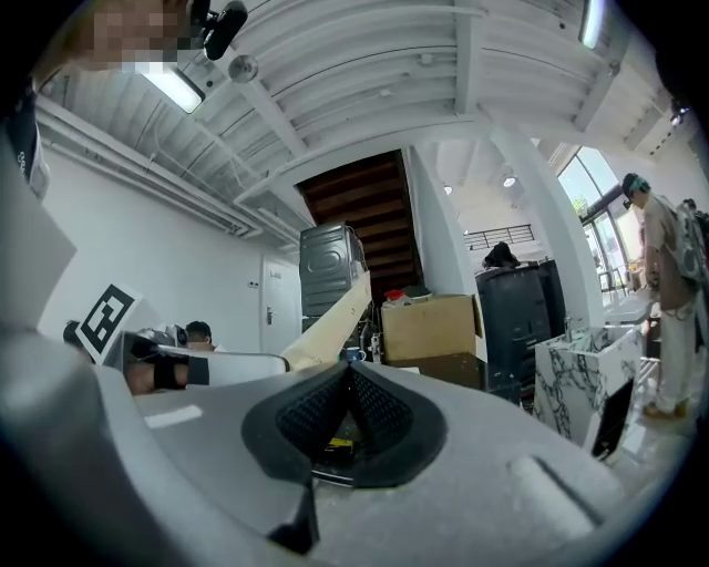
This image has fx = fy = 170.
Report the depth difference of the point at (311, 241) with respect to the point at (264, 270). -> around -1.31 m
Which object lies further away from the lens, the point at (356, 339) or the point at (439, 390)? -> the point at (356, 339)
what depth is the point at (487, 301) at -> around 1.05 m
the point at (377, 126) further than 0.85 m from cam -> yes
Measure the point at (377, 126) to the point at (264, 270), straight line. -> around 2.70 m
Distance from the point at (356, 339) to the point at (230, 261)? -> around 2.21 m
